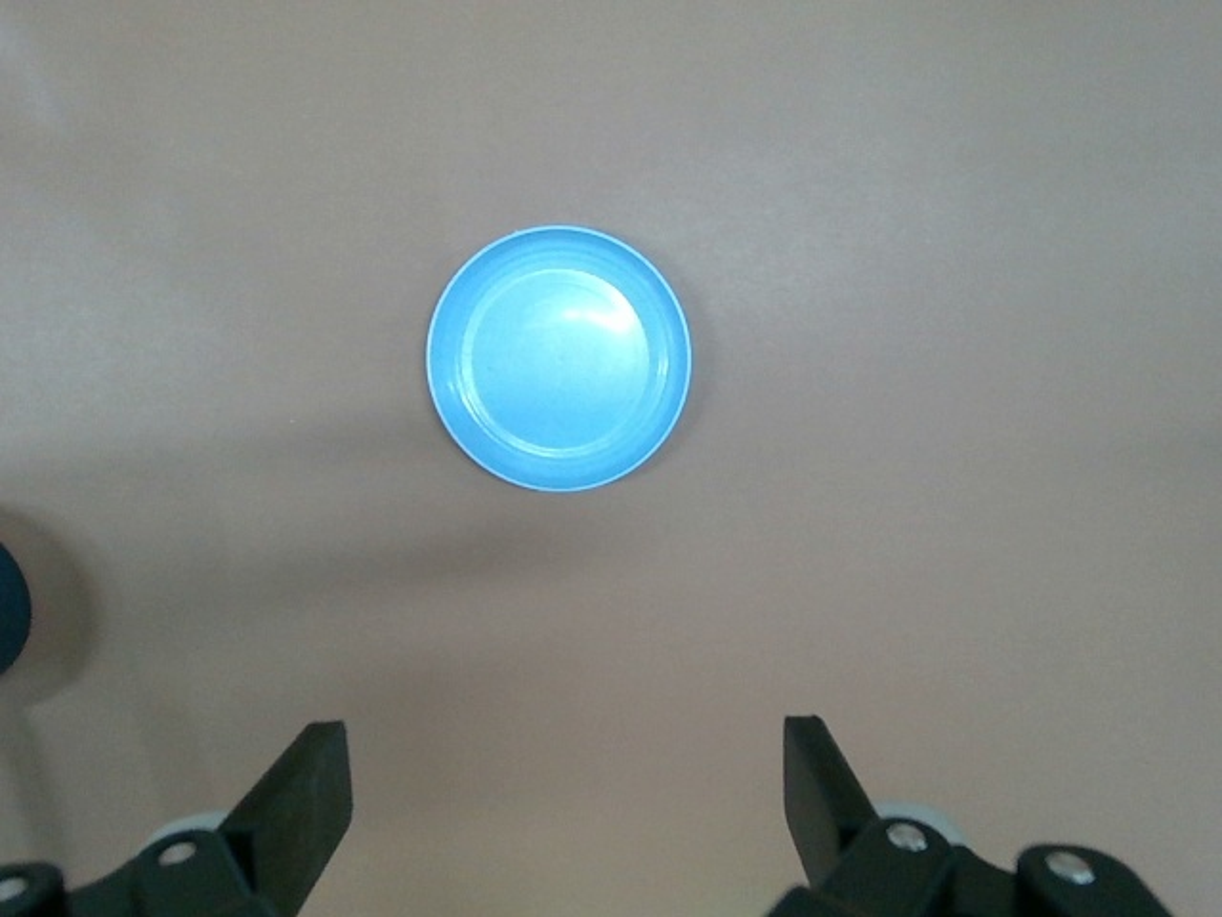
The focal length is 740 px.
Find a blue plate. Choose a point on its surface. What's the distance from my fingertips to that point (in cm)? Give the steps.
Where the fingertips would meet: pixel (567, 730), depth ≈ 16.4 cm
Blue plate: pixel (558, 335), depth ≈ 56.7 cm
Forward = object depth - fingertip depth = 56.7 - 16.4 = 40.3 cm
Right of the fingertips ≈ -3.3 cm
Down from the fingertips ≈ -15.6 cm
Total distance = √(forward² + right² + down²) = √(40.3² + (-3.3)² + (-15.6)²) = 43.3 cm
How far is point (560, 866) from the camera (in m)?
0.646
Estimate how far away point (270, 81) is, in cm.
53.2
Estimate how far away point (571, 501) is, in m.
0.594
